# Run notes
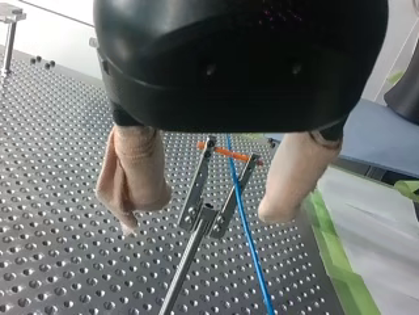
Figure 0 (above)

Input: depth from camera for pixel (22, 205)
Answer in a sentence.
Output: The depth is 38.4cm.
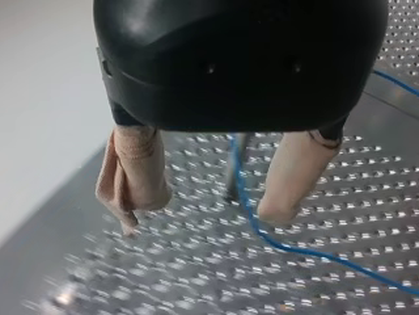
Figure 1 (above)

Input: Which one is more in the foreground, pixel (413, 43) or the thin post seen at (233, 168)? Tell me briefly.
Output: The thin post seen at (233, 168).
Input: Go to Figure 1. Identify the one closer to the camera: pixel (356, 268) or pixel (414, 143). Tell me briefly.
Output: Pixel (356, 268), I think.
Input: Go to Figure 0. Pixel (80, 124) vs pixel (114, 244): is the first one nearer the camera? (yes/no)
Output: no
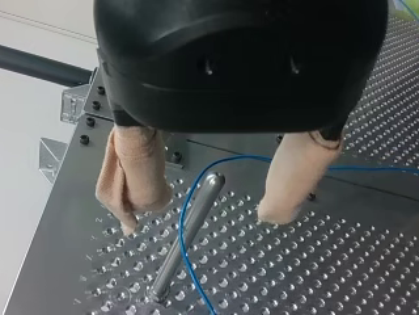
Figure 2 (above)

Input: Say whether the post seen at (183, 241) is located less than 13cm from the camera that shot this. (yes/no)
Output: no
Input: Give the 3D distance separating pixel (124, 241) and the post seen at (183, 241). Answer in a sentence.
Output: The distance is about 11.3cm.
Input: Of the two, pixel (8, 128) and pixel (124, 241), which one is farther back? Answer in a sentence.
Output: The more distant is pixel (8, 128).
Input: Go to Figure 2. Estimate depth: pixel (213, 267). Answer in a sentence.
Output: The camera is 37.5cm from pixel (213, 267).
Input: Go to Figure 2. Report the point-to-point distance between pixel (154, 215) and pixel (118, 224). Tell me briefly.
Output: About 3.8cm.
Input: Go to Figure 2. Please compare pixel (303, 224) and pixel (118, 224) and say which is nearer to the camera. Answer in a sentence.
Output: It's pixel (118, 224).
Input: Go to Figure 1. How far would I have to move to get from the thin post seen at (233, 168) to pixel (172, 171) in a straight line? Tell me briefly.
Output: approx 6.2cm
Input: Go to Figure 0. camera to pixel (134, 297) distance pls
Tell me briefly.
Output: 32.8cm.
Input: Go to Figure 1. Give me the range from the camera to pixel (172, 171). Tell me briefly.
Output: Around 34.0cm.
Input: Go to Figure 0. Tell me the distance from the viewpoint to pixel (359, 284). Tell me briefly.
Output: 47.7cm or so.
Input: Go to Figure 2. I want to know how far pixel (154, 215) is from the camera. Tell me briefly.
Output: Around 39.2cm.
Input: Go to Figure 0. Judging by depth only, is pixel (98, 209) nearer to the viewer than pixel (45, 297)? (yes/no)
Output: no
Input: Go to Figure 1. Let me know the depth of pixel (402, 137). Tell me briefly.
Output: Depth: 40.4cm.
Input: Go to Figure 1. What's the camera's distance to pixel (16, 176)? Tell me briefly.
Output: Looks like 32.0cm.
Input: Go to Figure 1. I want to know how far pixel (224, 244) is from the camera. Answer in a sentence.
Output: That's 30.7cm.
